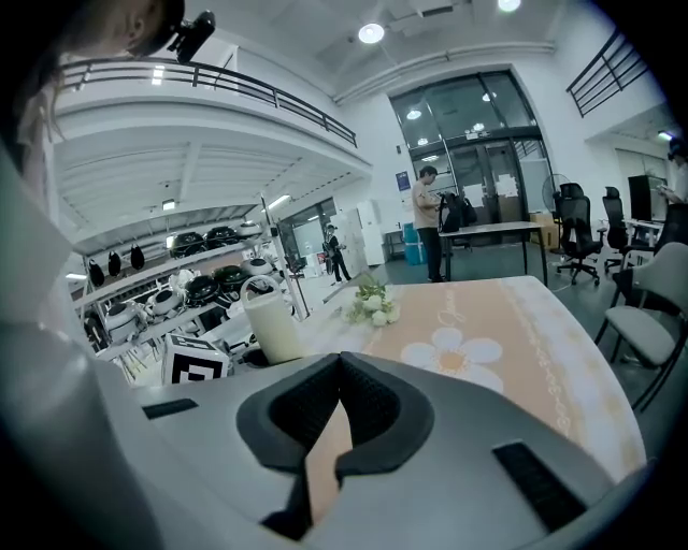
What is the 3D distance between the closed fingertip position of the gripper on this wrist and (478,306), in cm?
40.7

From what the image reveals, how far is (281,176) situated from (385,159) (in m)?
2.672

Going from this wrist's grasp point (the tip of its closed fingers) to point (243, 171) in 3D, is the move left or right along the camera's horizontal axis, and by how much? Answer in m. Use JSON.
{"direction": "left", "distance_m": 1.812}

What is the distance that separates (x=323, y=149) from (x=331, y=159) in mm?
299

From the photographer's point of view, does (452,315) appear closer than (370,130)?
Yes

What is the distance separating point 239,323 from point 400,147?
4.910 meters

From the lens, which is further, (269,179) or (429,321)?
(269,179)

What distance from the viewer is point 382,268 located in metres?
3.984

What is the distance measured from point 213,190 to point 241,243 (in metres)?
2.413

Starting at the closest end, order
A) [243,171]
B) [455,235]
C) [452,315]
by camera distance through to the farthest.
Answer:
1. [452,315]
2. [455,235]
3. [243,171]

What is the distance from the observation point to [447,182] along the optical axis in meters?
3.246

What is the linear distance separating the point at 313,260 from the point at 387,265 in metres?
2.699

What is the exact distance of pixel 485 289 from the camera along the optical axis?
0.375 metres

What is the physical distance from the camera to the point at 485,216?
3043 mm

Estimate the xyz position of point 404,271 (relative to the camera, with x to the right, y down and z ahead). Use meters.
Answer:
(1.334, -0.019, 3.278)

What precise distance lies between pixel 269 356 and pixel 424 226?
7.619 ft

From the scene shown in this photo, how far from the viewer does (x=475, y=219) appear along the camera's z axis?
312.8 cm

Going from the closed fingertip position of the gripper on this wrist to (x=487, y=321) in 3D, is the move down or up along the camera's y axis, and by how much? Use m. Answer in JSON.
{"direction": "down", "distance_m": 0.052}

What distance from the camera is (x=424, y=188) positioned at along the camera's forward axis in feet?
6.128

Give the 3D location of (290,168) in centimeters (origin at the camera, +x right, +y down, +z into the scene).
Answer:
(-108.5, -224.4, 306.7)

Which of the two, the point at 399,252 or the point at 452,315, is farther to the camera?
the point at 399,252

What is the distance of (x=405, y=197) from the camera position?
3.744 metres

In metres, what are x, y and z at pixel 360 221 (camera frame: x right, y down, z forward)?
(0.530, -1.376, 4.300)

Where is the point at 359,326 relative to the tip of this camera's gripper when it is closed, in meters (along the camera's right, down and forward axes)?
(0.055, 0.089, 0.305)

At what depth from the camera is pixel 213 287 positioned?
3.966ft

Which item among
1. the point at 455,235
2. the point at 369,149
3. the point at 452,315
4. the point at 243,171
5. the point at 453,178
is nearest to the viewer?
the point at 452,315

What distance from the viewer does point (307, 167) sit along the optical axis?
3.102 m
